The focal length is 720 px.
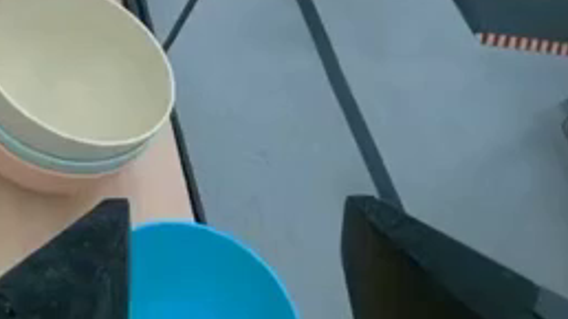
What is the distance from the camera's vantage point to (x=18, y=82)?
1.716 feet

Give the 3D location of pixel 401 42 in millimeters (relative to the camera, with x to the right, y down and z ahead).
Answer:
(402, -417, 2602)

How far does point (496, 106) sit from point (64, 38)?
230.1cm

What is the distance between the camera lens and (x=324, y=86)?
7.415 feet

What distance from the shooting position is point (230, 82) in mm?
2066

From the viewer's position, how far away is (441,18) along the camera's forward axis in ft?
9.259

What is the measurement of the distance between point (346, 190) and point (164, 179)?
146.3cm

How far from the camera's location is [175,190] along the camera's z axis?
0.613 meters

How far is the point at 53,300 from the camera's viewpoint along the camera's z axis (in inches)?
2.74

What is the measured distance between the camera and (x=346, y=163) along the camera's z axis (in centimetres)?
211.6

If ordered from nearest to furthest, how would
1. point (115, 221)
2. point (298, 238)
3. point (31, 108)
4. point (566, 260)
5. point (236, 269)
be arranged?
point (115, 221) → point (236, 269) → point (31, 108) → point (298, 238) → point (566, 260)

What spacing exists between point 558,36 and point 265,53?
1.553 metres

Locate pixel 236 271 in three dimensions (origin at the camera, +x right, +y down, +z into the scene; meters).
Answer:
(-0.033, 0.073, 0.473)

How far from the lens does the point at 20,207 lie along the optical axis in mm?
526

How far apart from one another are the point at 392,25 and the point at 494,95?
44.1 centimetres

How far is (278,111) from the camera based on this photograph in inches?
82.44

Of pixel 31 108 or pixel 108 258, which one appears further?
pixel 31 108

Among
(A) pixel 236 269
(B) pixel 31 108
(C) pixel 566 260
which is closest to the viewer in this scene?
(A) pixel 236 269

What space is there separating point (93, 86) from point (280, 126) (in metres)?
1.520

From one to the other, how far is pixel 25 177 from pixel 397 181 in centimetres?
176.7

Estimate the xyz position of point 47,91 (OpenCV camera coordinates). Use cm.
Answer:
(-18.8, -5.3, 54.0)

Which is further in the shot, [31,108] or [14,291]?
[31,108]
